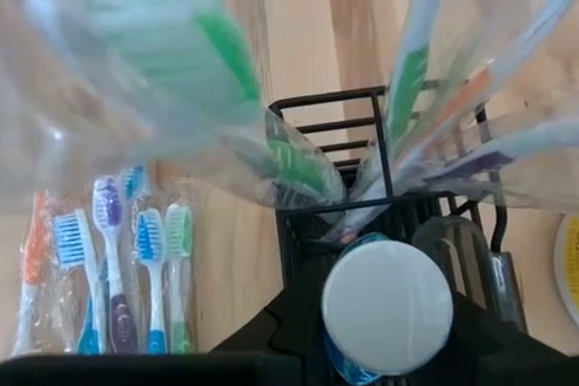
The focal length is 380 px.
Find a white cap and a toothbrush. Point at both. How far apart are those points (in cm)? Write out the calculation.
White cap: pixel (388, 309), depth: about 7.1 cm
Toothbrush: pixel (150, 228), depth: about 19.8 cm
Offset in the image plane: about 10.3 cm
Depth offset = 19.8 - 7.1 = 12.7 cm
Total distance = sqrt(offset in the image plane^2 + depth offset^2) = sqrt(10.3^2 + 12.7^2) = 16.4 cm
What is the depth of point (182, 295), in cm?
20.3
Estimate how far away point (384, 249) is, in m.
0.073
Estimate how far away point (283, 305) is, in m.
0.076
